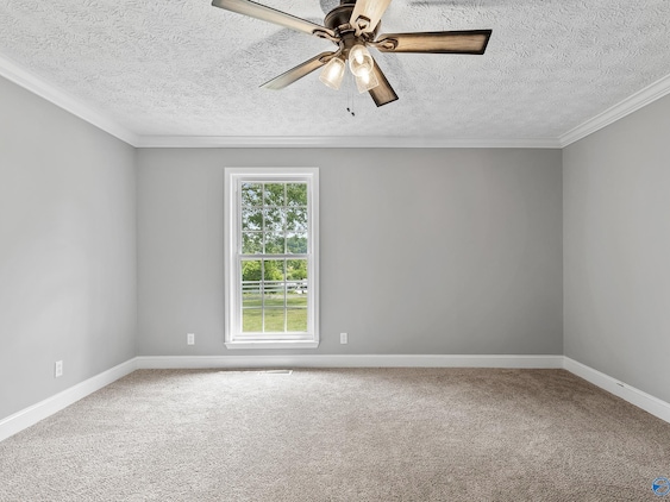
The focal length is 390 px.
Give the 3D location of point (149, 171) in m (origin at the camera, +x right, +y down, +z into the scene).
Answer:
(-2.00, -0.85, 4.26)

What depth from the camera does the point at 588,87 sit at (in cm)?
290

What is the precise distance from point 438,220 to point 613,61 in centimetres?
208

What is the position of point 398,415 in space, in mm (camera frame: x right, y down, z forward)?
(477, 1243, 2960)

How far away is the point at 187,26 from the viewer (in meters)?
2.16

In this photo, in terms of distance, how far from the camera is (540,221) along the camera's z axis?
13.8 ft

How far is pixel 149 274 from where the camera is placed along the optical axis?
426 centimetres

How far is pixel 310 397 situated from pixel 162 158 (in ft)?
9.61

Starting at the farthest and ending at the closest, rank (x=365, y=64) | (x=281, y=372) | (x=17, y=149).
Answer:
(x=281, y=372), (x=17, y=149), (x=365, y=64)

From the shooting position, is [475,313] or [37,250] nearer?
[37,250]

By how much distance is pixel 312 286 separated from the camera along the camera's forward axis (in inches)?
169

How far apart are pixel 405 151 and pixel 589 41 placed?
213 centimetres

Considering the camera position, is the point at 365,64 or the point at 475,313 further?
the point at 475,313

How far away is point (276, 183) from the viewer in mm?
4384

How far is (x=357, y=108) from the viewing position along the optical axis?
336cm

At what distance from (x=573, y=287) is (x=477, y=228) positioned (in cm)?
112

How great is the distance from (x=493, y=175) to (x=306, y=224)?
2.10 meters

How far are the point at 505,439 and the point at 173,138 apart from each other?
13.3ft

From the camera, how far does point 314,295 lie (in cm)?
427

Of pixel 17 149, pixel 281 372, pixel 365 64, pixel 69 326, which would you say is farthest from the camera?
pixel 281 372

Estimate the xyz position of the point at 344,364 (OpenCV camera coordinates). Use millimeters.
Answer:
(105, 1232, 4261)

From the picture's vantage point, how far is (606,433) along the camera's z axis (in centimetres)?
266
